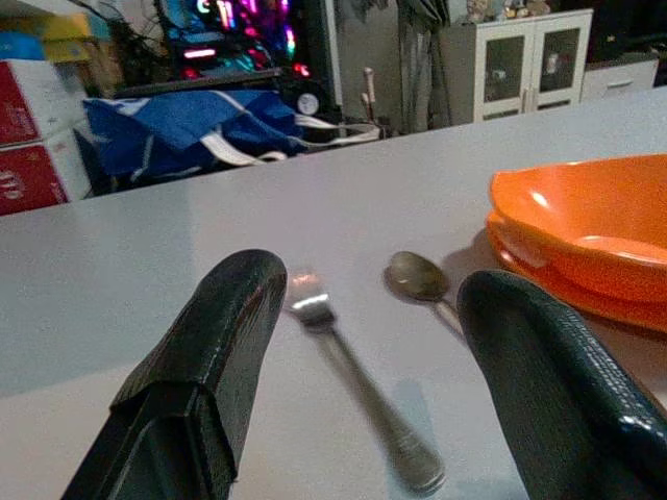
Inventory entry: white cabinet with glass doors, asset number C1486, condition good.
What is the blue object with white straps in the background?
It looks like a large blue bag with white handles.

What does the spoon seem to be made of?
The spoon seems to be made of metal.

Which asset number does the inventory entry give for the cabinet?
The cabinet's asset number is C1486.

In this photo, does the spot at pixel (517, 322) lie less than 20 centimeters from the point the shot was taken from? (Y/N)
Y

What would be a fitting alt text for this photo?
A gripper's two dark fingers reach over a pale tabletop with cutlery and orange dishware on it.

